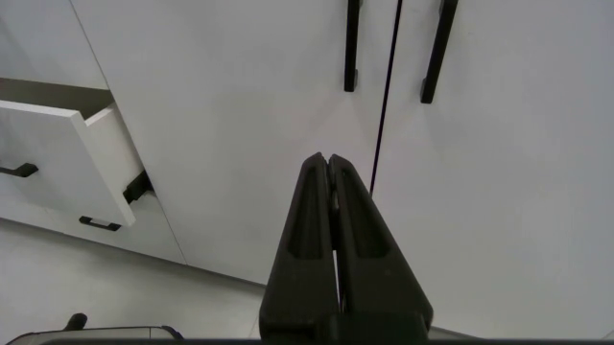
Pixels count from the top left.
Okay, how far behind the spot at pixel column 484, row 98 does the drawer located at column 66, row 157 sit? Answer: 14.5 centimeters.
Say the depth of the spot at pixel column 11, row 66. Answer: 48.0 centimeters.
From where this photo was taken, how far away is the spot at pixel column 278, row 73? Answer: 37.4 centimeters.
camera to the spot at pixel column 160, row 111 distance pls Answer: 45.6 centimeters.
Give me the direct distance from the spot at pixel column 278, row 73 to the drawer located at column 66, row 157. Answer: 37.4 centimeters.
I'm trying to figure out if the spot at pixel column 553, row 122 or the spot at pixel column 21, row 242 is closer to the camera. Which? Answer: The spot at pixel column 553, row 122.
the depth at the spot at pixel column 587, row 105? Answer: 31.4 centimeters.
